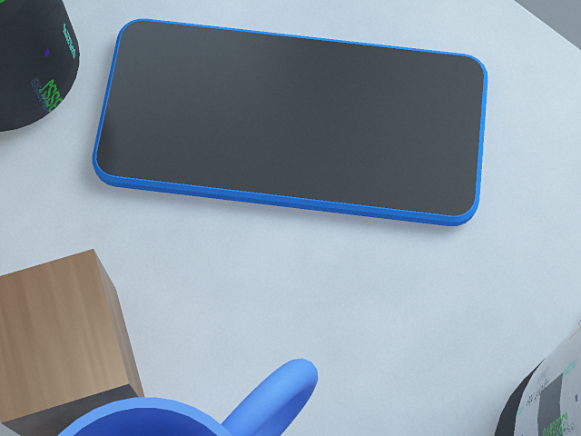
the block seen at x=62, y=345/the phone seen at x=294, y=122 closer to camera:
the block
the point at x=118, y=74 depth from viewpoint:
42.2 cm
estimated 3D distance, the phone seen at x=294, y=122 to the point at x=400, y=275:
7.4 cm
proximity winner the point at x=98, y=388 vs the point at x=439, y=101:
the point at x=98, y=388
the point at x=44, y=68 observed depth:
39.3 cm
